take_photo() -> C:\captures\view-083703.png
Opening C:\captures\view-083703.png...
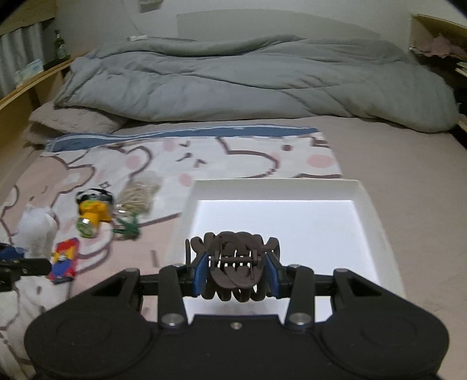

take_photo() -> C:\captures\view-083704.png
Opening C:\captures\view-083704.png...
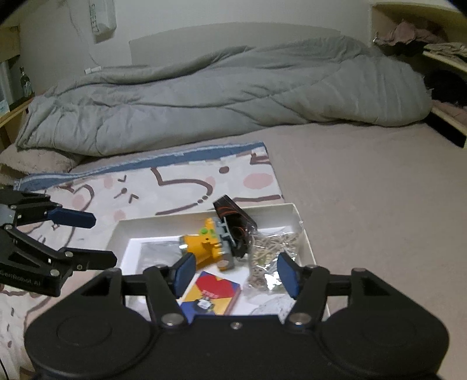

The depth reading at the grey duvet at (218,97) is 63.8 cm.
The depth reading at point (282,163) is 53.8 cm.
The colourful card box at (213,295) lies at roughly 26.3 cm from the camera.
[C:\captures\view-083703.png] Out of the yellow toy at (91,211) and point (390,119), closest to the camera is the yellow toy at (91,211).
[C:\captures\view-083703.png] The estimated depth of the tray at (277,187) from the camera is 39.3 cm.
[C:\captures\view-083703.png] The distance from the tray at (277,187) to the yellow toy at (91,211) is 36.8 cm.
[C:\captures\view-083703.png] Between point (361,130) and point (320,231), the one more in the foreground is point (320,231).
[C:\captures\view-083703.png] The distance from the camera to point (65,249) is 31.7 cm.
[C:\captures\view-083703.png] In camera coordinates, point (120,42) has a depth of 72.1 cm.
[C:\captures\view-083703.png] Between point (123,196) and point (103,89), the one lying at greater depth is point (103,89).
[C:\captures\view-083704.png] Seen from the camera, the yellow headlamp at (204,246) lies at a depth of 29.9 cm.
